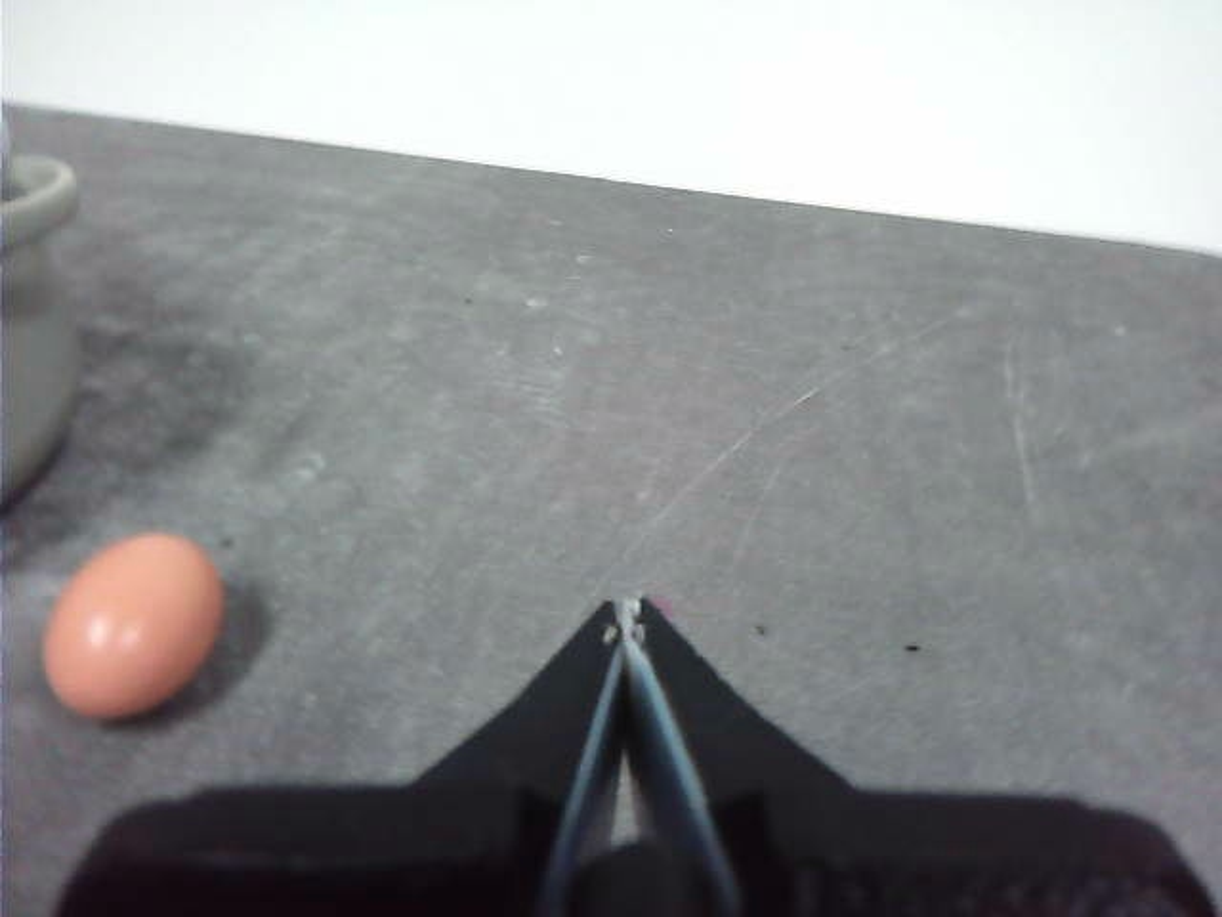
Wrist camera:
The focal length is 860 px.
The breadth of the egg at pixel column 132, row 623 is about 2 in.
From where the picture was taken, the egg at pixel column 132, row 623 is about 9 in away.
